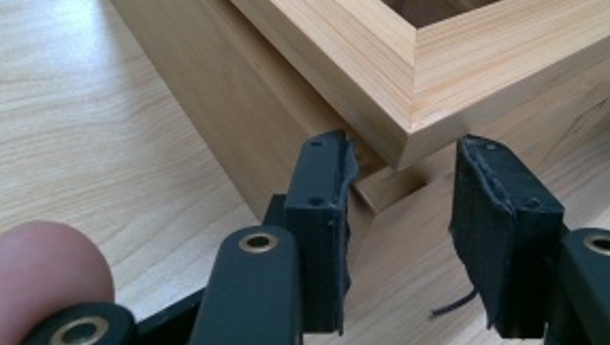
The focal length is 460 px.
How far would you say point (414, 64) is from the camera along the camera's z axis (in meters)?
0.094

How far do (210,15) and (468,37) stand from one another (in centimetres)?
7.8

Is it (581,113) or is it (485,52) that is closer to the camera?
(485,52)

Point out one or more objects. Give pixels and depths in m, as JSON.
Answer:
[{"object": "wooden box", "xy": [459, 26], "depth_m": 0.105}]

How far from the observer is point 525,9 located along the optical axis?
115 mm

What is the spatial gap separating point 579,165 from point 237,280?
0.705ft

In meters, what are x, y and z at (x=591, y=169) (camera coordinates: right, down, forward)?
(0.145, -0.002, 0.219)

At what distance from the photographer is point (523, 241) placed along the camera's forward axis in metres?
0.071

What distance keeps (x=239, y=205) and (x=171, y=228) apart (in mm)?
26

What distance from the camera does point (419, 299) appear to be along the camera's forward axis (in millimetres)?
171

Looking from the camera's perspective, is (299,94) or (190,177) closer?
(299,94)

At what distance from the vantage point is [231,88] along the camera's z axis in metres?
0.152

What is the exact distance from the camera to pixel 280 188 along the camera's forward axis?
14.7 centimetres

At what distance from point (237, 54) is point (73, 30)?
14.2 cm

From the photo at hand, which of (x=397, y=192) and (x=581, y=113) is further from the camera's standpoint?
(x=581, y=113)

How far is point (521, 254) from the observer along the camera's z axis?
72mm

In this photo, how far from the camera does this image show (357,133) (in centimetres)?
10.1

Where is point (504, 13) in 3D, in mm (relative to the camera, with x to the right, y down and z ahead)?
(51, -41, 112)
